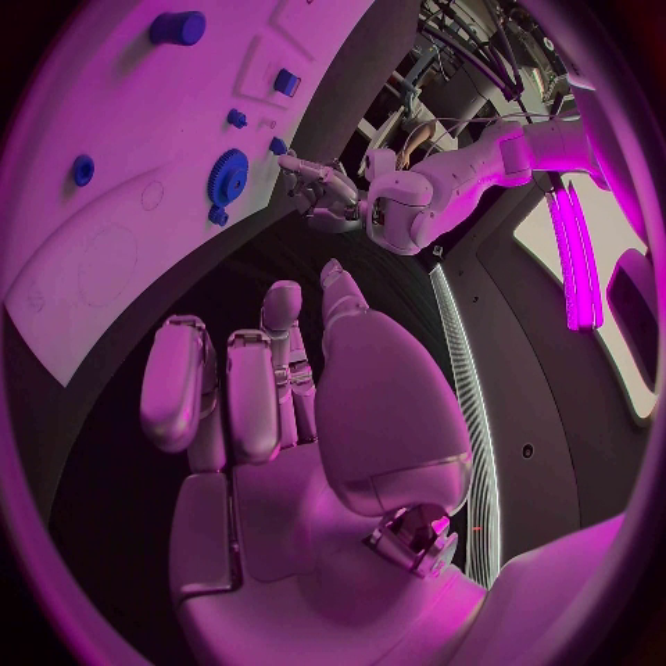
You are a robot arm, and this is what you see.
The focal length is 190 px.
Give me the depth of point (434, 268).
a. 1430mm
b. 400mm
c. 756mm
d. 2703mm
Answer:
d. 2703mm
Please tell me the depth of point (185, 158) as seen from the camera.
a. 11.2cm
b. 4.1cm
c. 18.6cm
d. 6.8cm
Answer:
a. 11.2cm
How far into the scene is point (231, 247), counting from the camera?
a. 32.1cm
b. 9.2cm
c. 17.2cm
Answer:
a. 32.1cm
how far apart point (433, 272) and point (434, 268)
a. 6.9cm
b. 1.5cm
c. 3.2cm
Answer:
a. 6.9cm
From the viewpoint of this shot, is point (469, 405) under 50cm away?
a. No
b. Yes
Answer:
a. No
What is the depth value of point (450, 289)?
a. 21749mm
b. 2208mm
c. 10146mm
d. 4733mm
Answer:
b. 2208mm
